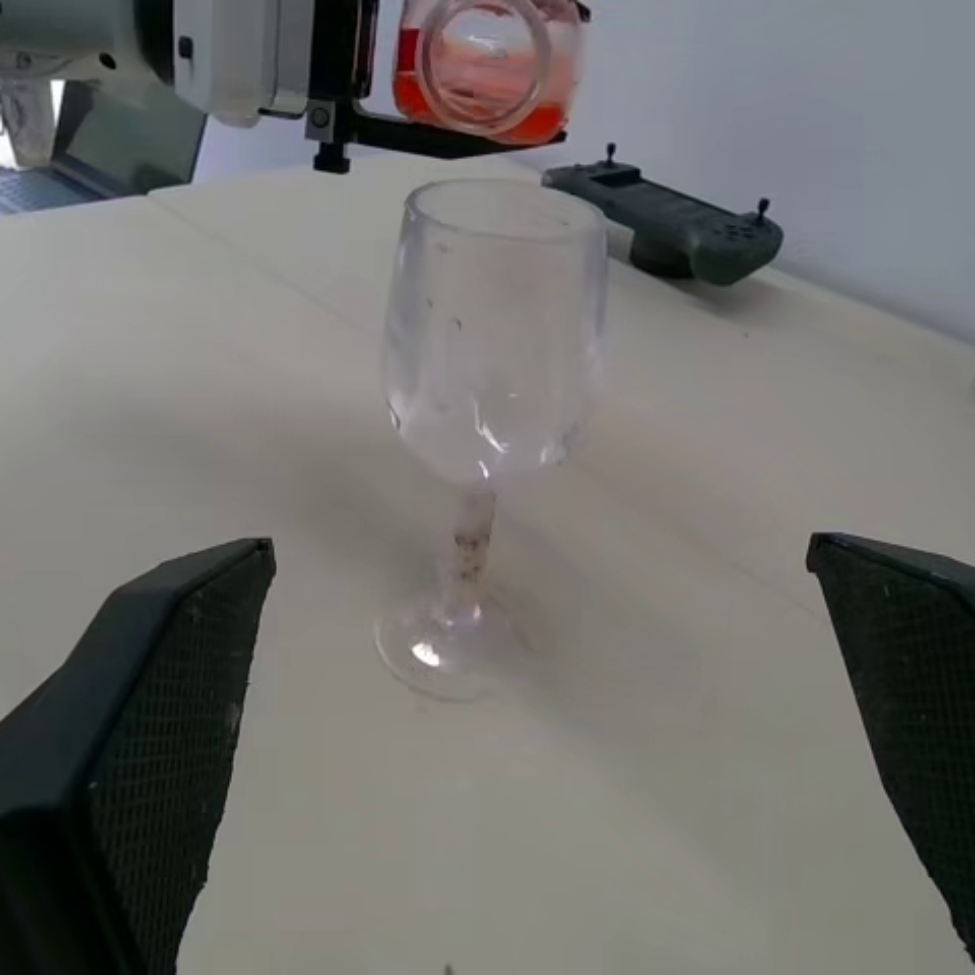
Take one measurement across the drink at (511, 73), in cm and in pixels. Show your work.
Physical size ≈ 5.6 cm
Edges: (393, 73), (577, 73)
Size in pixels = 577 − 393 = 184 px
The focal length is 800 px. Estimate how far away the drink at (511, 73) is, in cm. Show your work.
Distance from the camera = focal length × physical size ÷ size in pixels = 800 × 5.6 ÷ 184 = 24.3 cm
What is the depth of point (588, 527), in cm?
38.9
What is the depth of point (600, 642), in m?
0.328
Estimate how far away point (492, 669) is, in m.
0.312
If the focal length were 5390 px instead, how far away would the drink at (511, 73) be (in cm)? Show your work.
Distance from the camera = focal length × physical size ÷ size in pixels = 5390 × 5.6 ÷ 184 = 164.0 cm
